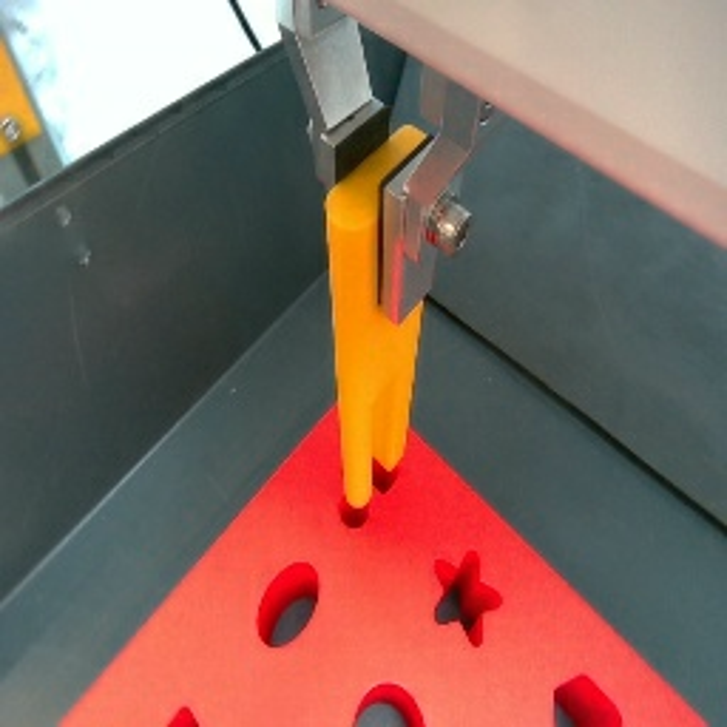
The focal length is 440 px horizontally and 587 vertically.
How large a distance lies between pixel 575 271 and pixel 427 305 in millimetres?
122

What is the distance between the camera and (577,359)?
342 millimetres

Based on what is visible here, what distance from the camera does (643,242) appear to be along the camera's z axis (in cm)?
31.7

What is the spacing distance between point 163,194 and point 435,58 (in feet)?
0.828

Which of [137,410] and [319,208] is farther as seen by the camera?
[319,208]

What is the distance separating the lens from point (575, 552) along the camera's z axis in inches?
11.77

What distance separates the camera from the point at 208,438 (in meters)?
0.332

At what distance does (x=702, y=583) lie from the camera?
291mm

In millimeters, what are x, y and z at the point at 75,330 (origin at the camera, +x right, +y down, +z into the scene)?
(-170, -15, 267)

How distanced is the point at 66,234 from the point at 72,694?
0.199m

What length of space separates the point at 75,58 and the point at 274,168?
0.139 m

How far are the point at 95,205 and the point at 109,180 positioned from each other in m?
0.014

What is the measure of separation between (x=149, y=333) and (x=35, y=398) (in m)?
0.071

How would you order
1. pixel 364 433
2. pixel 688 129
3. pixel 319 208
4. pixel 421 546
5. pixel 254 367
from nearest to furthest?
pixel 688 129 < pixel 364 433 < pixel 421 546 < pixel 254 367 < pixel 319 208

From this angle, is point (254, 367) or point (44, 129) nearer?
point (44, 129)

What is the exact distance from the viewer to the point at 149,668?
21.7 centimetres

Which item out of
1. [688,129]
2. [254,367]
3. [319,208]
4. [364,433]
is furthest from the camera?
[319,208]

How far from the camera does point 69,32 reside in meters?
0.285

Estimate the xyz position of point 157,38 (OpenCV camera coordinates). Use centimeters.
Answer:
(-14.5, -17.9, 32.1)

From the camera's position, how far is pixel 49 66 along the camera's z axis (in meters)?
0.283

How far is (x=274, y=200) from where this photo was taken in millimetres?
350

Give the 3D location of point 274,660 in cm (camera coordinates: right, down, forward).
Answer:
(-4.1, 11.1, 22.0)

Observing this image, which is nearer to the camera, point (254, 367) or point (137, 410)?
point (137, 410)
